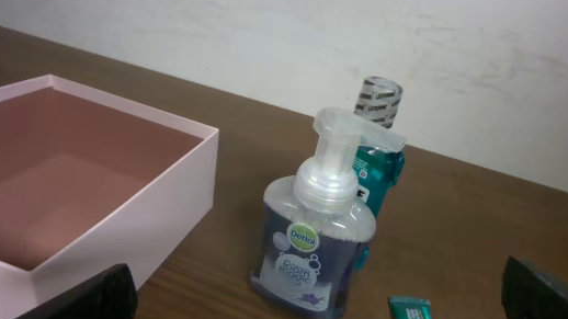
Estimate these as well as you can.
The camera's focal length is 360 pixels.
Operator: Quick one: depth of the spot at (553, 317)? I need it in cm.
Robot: 7.1
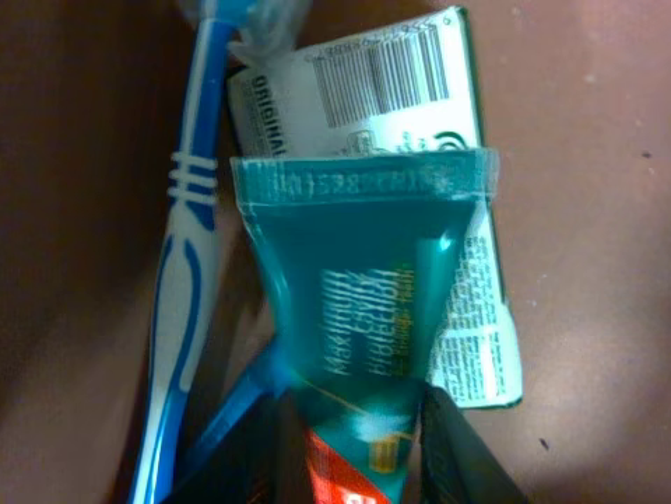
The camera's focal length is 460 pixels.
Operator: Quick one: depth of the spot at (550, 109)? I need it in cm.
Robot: 11.3
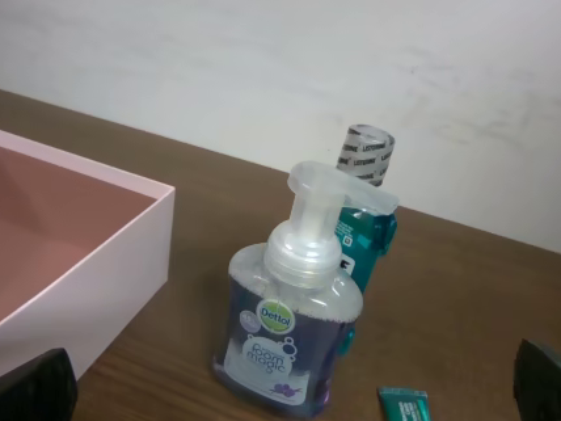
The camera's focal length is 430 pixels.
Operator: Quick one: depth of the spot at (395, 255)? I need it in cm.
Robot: 49.9
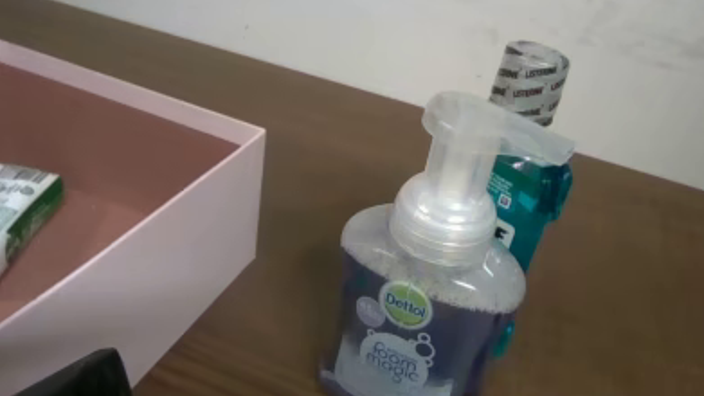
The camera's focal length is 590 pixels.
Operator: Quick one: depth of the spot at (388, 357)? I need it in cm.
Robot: 26.3
